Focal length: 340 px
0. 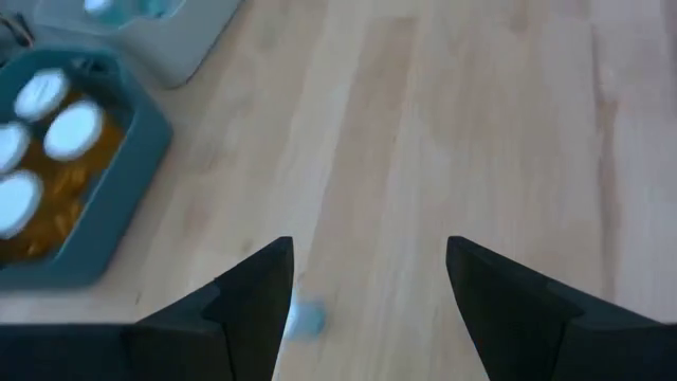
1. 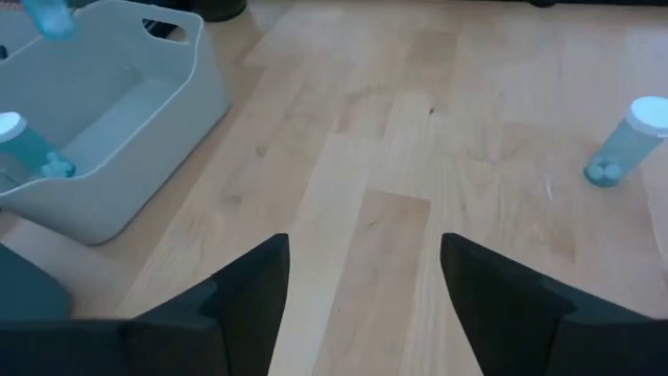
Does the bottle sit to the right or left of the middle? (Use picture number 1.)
Right

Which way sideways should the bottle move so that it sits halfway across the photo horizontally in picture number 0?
Right

